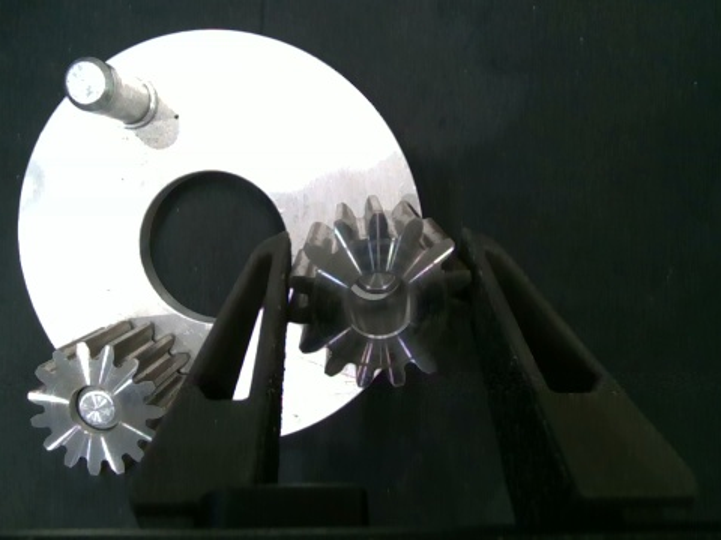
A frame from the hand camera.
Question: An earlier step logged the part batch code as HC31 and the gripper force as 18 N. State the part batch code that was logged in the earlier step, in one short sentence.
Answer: The part batch code logged was HC31.

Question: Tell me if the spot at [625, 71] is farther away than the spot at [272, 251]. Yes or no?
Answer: Yes.

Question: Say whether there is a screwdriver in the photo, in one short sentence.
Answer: No, there is no screwdriver in the photo.

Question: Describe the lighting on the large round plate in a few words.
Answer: Bright, with overexposed areas

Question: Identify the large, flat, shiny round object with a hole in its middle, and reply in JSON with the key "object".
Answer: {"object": "metal ring-shaped plate"}

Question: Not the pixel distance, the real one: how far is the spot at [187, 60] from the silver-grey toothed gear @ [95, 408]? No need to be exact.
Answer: Approximately 4 inches.

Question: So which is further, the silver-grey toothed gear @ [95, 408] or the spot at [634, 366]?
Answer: The spot at [634, 366].

